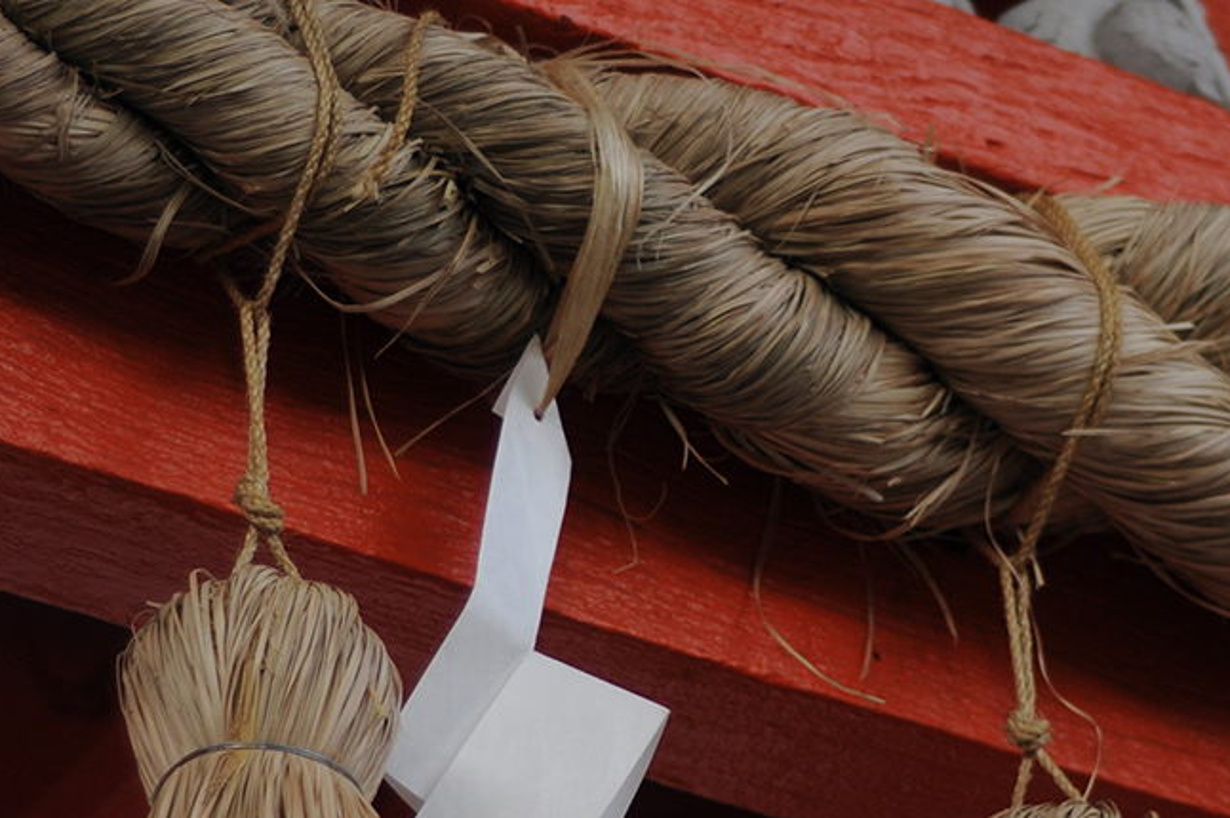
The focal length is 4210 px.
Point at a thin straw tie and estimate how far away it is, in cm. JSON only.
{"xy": [1042, 508], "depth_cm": 160.5}
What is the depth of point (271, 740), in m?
1.429
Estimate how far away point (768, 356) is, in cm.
156.0
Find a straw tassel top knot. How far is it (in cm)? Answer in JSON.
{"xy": [259, 678], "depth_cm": 143.2}
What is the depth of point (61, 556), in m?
1.559
